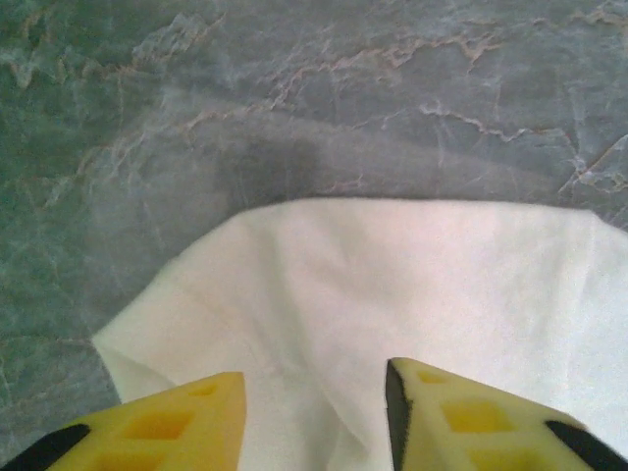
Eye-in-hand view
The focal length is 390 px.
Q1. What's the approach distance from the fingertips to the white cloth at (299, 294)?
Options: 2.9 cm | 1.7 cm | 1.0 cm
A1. 2.9 cm

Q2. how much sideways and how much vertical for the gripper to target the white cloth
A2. 0.5 cm to the left, 0.4 cm up

